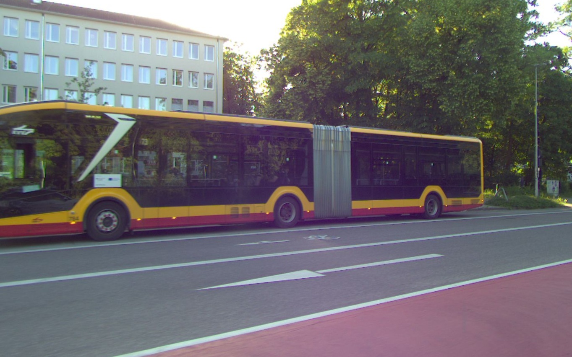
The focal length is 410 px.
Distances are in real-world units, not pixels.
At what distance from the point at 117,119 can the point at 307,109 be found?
56.8 ft

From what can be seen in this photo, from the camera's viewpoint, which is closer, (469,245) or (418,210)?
(469,245)

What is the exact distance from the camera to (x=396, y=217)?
15269 millimetres

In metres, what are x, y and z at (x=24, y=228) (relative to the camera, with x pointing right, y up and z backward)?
(-5.71, -1.05, -8.97)

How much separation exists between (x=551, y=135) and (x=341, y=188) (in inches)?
1166

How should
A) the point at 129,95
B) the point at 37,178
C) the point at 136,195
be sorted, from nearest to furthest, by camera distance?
the point at 37,178, the point at 136,195, the point at 129,95

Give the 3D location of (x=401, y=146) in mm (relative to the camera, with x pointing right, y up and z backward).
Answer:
(4266, 1155, -15260)

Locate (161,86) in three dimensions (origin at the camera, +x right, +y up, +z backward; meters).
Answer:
(-13.93, 9.97, -45.71)

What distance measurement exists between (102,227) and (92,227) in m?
0.23

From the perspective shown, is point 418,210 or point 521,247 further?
point 418,210

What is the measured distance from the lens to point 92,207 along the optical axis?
9718 millimetres

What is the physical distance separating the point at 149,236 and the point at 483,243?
25.1ft

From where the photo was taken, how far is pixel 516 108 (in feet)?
107

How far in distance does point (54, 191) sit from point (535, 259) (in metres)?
9.79

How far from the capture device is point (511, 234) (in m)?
10.2

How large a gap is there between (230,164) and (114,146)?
357 centimetres

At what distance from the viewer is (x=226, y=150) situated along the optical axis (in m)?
11.6

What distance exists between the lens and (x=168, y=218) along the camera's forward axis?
10693mm

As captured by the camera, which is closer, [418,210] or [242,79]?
[418,210]

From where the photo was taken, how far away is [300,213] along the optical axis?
1299 cm

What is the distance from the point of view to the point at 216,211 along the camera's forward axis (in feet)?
37.6

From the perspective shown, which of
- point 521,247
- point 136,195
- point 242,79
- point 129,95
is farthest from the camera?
point 242,79

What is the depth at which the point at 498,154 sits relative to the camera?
134ft
